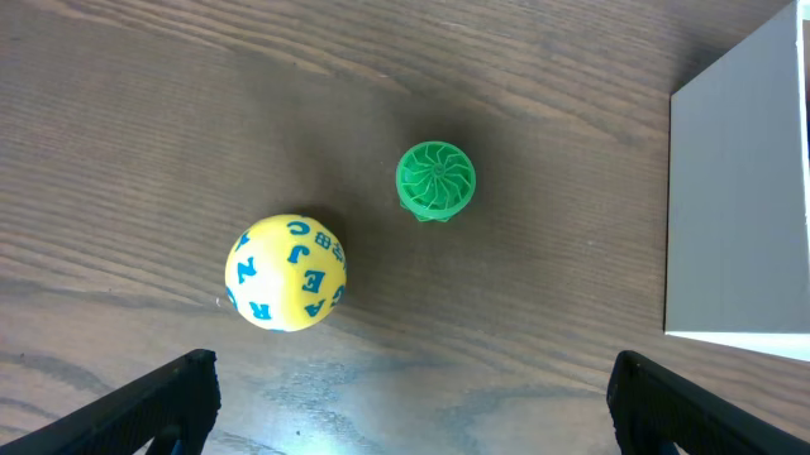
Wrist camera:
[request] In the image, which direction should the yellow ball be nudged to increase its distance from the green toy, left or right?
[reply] left
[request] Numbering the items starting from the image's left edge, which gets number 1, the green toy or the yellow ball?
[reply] the yellow ball
